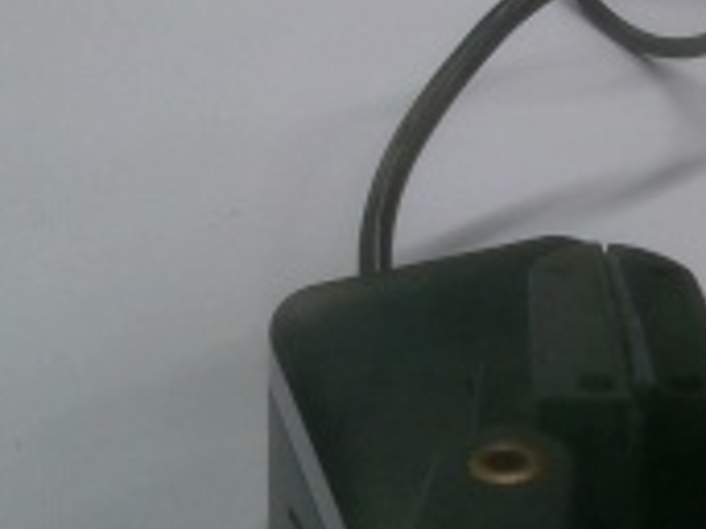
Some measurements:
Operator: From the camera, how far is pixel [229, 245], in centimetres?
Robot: 22.8 cm
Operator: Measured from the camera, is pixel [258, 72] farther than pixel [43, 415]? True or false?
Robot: true
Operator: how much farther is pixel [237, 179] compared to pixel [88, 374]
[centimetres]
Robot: 4.5 cm
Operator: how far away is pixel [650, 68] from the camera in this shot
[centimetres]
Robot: 30.0 cm
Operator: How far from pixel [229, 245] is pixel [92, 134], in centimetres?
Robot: 5.5 cm
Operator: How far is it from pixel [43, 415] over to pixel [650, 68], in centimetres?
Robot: 22.0 cm
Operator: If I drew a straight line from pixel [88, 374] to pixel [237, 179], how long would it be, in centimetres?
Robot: 6.8 cm
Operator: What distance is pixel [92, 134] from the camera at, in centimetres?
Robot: 25.4 cm
